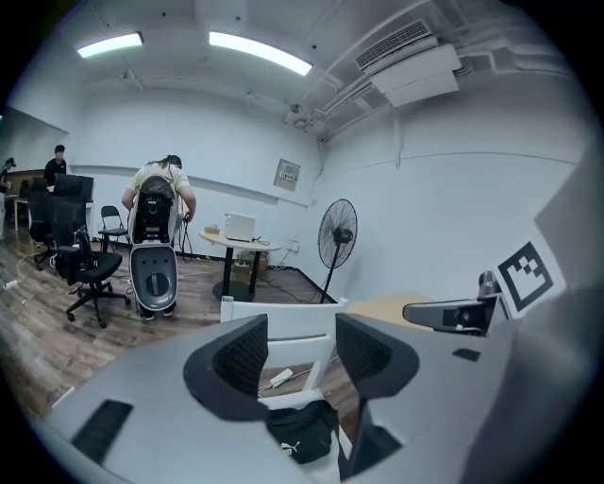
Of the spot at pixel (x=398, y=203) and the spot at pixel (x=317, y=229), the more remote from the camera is the spot at pixel (x=317, y=229).
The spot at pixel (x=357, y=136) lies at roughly 6.7 ft from the camera.
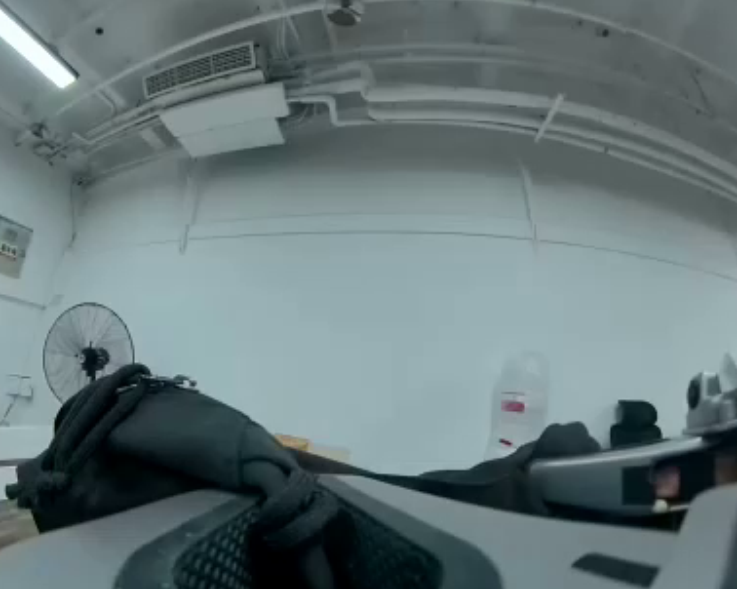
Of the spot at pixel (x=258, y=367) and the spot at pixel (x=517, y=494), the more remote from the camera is the spot at pixel (x=258, y=367).
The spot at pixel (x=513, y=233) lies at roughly 6.8 ft from the camera.
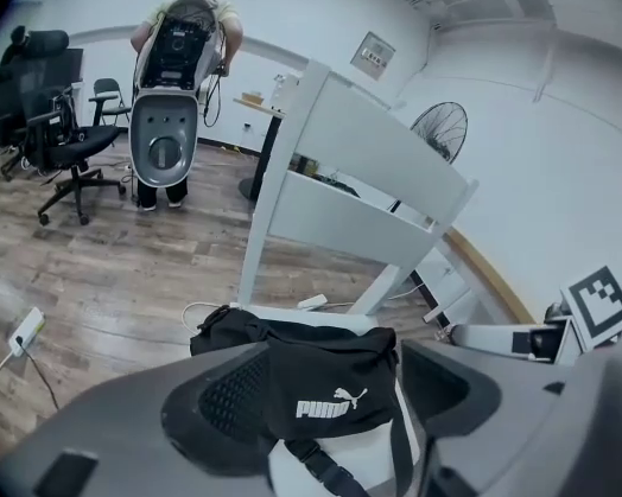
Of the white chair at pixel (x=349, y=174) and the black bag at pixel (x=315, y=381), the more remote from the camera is the white chair.
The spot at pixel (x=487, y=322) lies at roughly 2.9 ft from the camera.
